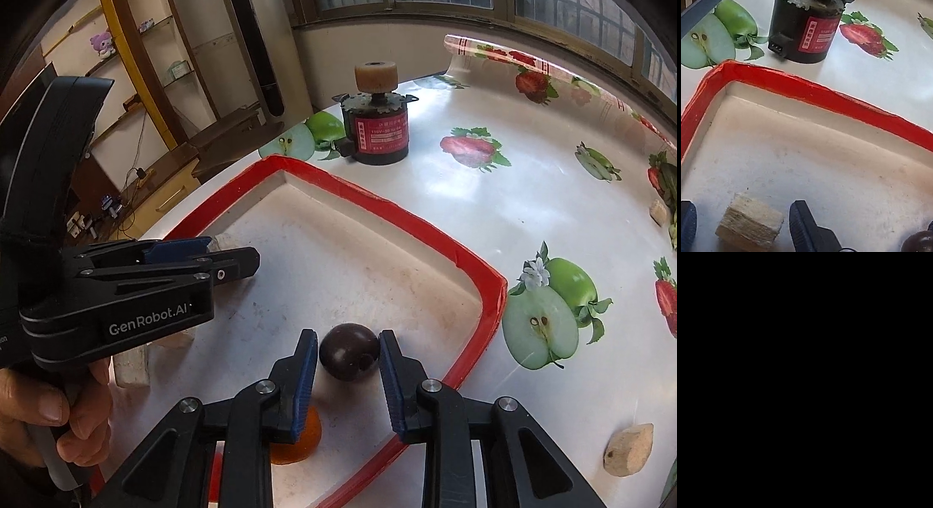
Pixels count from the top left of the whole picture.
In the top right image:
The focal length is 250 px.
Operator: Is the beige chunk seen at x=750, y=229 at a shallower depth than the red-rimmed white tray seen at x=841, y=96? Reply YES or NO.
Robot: YES
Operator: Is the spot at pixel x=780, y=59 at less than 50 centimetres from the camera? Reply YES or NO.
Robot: YES
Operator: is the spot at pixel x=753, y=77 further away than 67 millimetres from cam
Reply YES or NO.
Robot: YES
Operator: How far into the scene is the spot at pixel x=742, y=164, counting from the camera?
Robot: 14.5 centimetres.
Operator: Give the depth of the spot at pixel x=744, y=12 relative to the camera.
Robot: Estimated at 21.2 centimetres.
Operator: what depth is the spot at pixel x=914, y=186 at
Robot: I'd say 17.6 centimetres.
